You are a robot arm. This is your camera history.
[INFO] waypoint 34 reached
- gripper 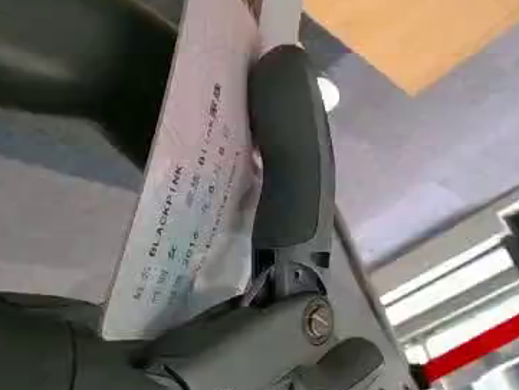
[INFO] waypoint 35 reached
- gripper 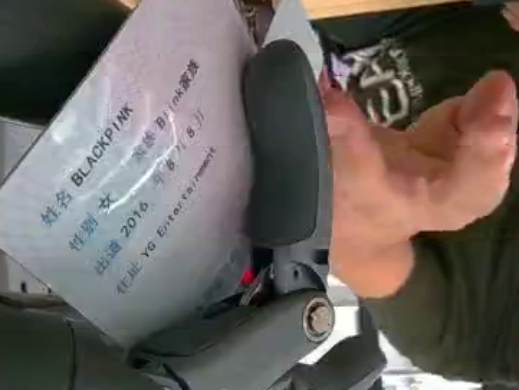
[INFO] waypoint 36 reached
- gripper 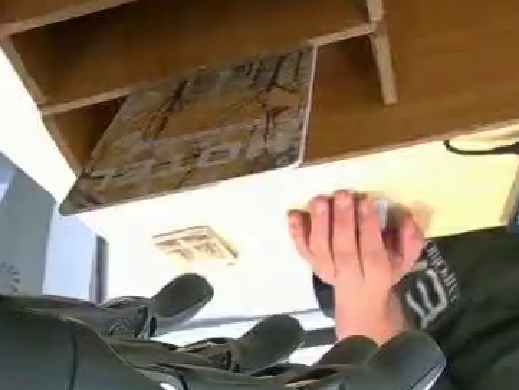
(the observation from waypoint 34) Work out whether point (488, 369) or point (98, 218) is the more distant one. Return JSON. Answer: {"answer": "point (488, 369)"}
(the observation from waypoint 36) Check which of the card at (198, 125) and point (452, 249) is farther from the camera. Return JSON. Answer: {"answer": "point (452, 249)"}
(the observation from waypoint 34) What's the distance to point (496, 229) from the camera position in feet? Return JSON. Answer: {"answer_ft": 10}
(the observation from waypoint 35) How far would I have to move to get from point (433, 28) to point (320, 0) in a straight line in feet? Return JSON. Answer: {"answer_ft": 1}
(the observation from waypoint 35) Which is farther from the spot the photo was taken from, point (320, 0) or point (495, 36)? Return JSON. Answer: {"answer": "point (495, 36)"}
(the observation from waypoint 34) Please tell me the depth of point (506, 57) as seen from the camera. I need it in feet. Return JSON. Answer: {"answer_ft": 7}
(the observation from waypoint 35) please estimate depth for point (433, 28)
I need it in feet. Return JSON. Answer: {"answer_ft": 3}
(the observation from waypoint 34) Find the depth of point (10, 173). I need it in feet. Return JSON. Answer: {"answer_ft": 6}
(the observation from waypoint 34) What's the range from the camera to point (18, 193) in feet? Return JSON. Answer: {"answer_ft": 6}
